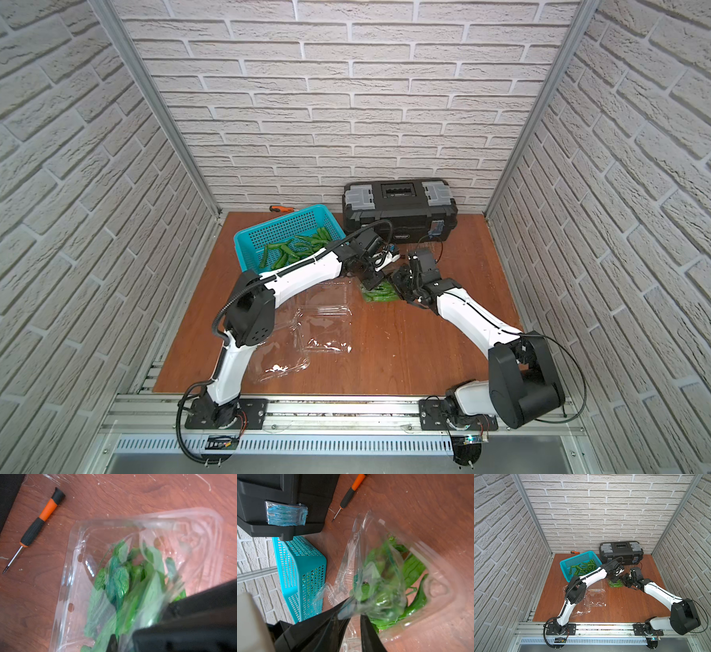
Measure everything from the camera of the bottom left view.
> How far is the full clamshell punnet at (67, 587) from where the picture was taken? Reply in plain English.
From the viewpoint of this photo, the full clamshell punnet at (67, 587) is 7.3 in away.
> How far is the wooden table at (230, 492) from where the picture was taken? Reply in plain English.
From the viewpoint of this photo, the wooden table at (230, 492) is 7.0 in away.
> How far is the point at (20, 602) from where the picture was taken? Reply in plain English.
From the viewpoint of this photo, the point at (20, 602) is 7.5 in away.
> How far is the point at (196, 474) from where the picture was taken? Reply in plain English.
From the viewpoint of this photo, the point at (196, 474) is 7.1 in away.
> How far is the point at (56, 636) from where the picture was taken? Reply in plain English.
From the viewpoint of this photo, the point at (56, 636) is 7.2 in away.
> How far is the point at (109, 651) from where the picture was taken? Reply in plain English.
From the viewpoint of this photo, the point at (109, 651) is 2.8 in away.
